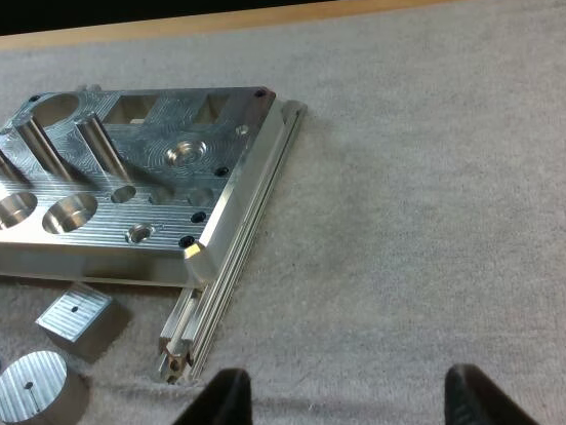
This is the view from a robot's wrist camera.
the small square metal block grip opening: 48 mm
